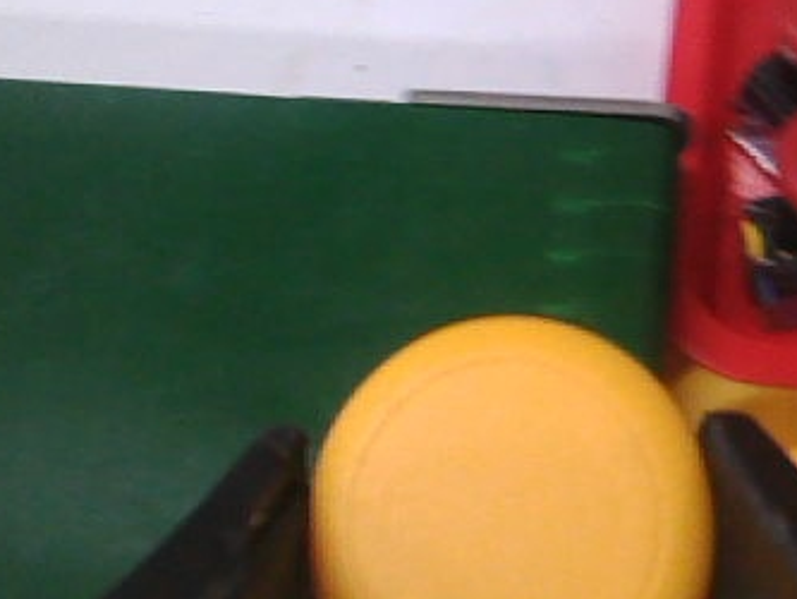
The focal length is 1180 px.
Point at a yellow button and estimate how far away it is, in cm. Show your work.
Pixel: (513, 516)
Opposite edges: (314, 530), (709, 530)
Span in the image = 709 - 314 = 395 px
Real span ≈ 3.4 cm
Distance = focal length × real span / span in the image = 1180 × 3.4 / 395 = 10.2 cm
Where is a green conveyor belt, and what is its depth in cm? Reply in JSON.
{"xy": [34, 300], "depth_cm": 30.5}
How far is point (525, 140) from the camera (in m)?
0.319
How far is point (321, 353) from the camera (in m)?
0.294
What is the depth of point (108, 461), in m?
0.284
